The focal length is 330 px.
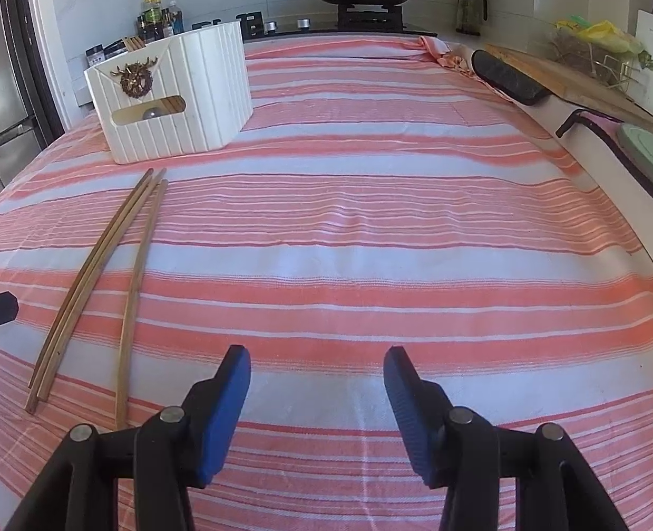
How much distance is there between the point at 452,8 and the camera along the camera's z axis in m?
0.864

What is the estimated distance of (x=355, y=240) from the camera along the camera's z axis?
196 mm

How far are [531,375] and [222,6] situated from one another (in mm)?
1420

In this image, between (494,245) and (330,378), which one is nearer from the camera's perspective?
(330,378)

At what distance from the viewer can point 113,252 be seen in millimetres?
200

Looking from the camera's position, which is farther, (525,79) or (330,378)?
(525,79)

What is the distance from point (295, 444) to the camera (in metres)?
0.115

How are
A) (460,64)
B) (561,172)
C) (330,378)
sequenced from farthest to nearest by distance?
(460,64) > (561,172) > (330,378)

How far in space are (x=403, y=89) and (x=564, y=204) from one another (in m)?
0.295

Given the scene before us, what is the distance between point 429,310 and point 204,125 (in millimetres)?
263

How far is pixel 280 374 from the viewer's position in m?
0.138

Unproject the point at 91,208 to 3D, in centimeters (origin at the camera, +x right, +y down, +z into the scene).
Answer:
(-22.6, -5.6, 24.9)

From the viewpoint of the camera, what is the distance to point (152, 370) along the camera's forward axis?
13.7 cm

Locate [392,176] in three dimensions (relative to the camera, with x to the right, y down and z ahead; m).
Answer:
(0.052, -0.070, 0.244)

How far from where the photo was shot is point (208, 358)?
14.4 centimetres

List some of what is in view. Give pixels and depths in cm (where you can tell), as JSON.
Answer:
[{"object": "cutting board", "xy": [564, 75]}, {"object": "chopsticks", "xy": [94, 277], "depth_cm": 18.0}, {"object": "holder", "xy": [174, 96], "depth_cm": 25.4}]

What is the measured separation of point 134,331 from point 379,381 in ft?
0.430

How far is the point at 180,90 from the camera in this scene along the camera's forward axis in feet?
0.816
